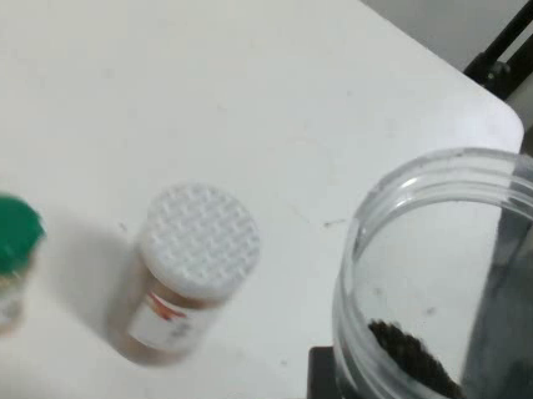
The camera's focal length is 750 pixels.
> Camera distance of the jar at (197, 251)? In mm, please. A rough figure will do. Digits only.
398
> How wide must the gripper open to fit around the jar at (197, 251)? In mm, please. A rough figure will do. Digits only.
56
